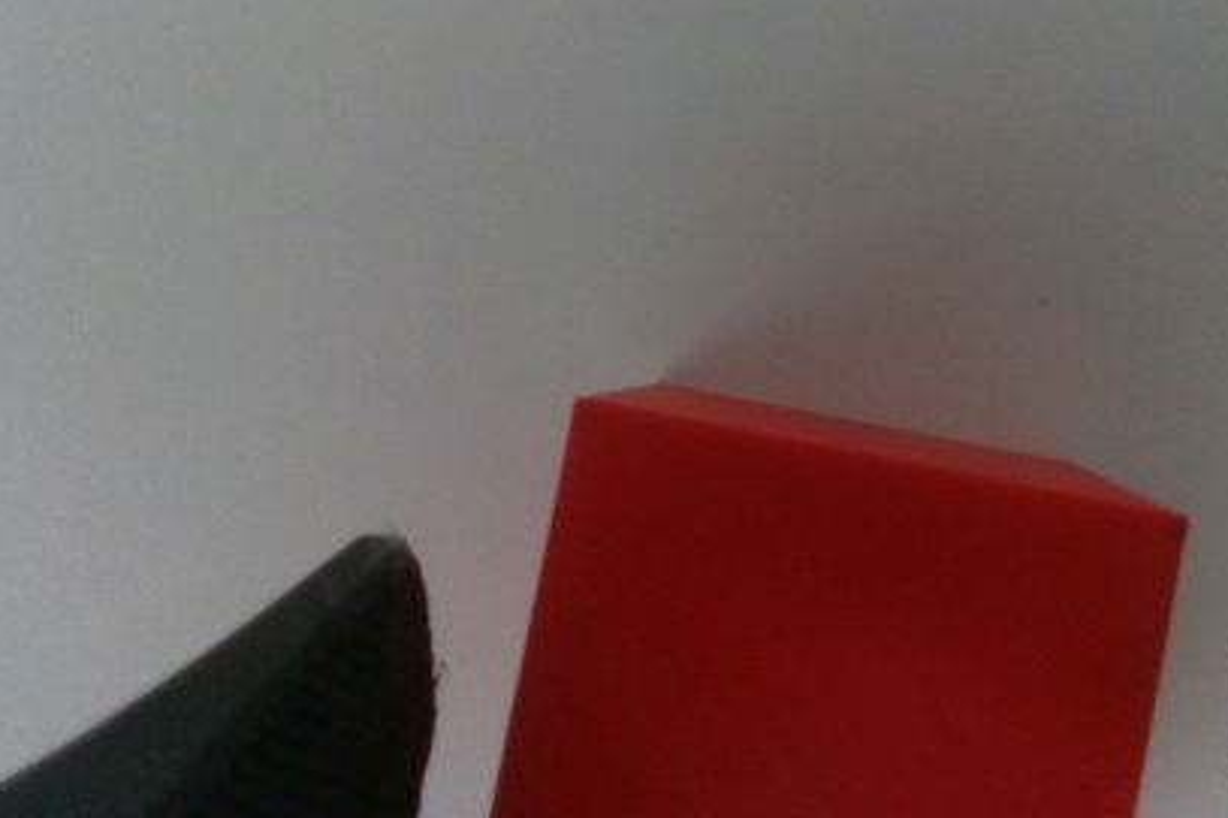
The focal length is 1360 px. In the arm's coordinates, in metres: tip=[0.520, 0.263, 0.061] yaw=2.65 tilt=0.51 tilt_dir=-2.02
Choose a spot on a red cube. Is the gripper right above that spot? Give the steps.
Red cube: at (843, 611)
Spot straight below the gripper: (830, 649)
Error right in the picture ≈ 0.000 m
Error up in the picture ≈ 0.004 m
Picture right, in the arm's axes = (cos(yaw), sin(yaw)) = (cos(2.65), sin(2.65)) = (-0.882, 0.472)
Picture up, in the arm's axes = (-sin(yaw), cos(yaw)) = (-0.472, -0.882)
Move = error right × picture right + error up × picture up = 0.000 × (-0.882, 0.472) + 0.004 × (-0.472, -0.882) = (-0.002, -0.004) m
New position = tip + move = (0.520, 0.263) + (-0.002, -0.004) = (0.518, 0.259) m
Length of the move = √((-0.002)² + (-0.004)²) = 0.004 m
Lined up (within 0.02 m)? 0.004 < 0.02, so yes
